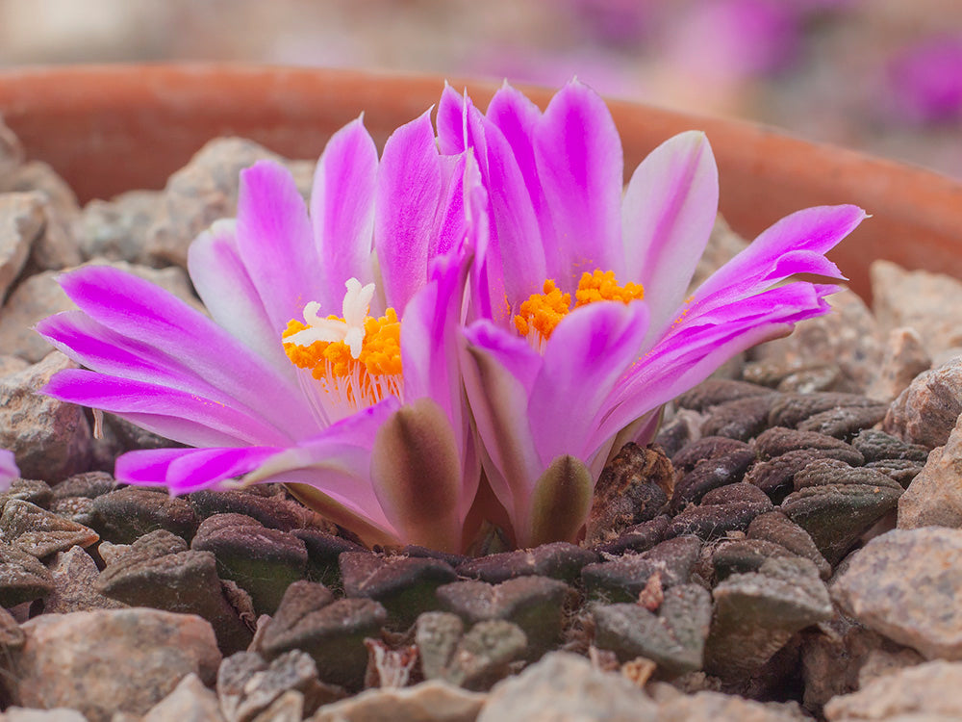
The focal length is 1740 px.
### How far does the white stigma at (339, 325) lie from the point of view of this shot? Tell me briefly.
Close to 13.5 centimetres.

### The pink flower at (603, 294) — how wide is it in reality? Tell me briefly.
Looks like 3.5 centimetres.

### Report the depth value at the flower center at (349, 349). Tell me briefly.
About 13.6 centimetres from the camera.

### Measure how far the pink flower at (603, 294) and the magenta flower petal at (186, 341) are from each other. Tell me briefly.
Roughly 3.4 centimetres.

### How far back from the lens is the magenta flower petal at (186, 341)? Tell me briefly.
Looks like 14.0 centimetres.

